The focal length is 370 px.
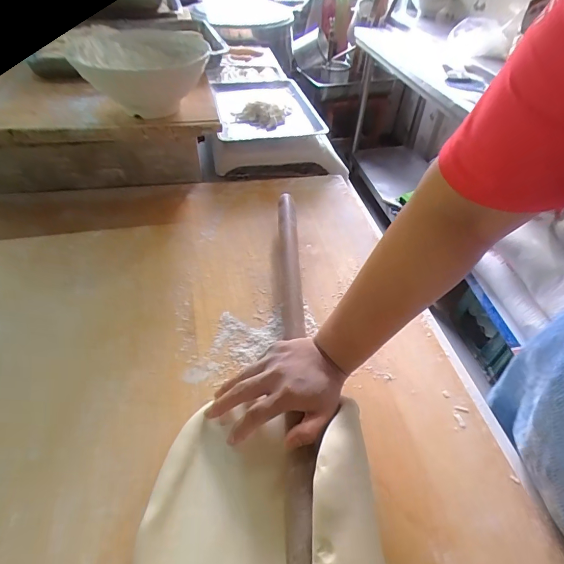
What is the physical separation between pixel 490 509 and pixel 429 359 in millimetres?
184

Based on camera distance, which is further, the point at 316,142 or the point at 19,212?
the point at 316,142

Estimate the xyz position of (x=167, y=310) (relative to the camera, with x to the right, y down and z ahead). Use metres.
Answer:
(-0.171, 0.043, 0.557)

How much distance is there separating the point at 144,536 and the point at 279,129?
74.7 cm

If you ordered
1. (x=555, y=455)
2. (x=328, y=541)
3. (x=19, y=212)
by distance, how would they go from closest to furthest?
(x=328, y=541)
(x=555, y=455)
(x=19, y=212)

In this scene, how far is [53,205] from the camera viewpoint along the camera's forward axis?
2.283 ft

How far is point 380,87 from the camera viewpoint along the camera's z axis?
1.943 meters

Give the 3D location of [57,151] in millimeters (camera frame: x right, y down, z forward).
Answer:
(-400, -232, 663)

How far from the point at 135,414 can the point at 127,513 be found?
0.351 feet

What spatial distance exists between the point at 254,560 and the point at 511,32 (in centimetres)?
160.2

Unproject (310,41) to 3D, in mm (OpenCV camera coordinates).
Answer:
(146, -1243, 1920)

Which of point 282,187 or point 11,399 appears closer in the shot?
point 11,399

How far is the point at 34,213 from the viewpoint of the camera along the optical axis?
2.229 ft

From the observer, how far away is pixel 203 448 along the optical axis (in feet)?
1.314

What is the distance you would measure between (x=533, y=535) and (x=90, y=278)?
659 millimetres

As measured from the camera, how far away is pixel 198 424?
418mm

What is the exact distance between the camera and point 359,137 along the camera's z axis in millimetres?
1939

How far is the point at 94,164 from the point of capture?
0.703 m

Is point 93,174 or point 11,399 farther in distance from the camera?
point 93,174

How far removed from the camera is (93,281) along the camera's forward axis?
23.32 inches

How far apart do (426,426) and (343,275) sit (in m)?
0.262

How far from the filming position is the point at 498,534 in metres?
0.381

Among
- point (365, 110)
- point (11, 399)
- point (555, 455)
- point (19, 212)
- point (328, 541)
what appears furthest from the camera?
point (365, 110)
